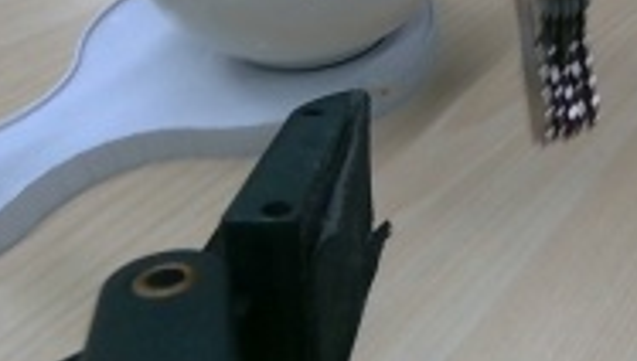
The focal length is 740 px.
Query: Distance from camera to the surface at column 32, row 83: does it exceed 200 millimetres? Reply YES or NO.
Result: YES
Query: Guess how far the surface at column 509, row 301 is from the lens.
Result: 238 millimetres
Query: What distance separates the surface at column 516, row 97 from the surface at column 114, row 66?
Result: 178 millimetres
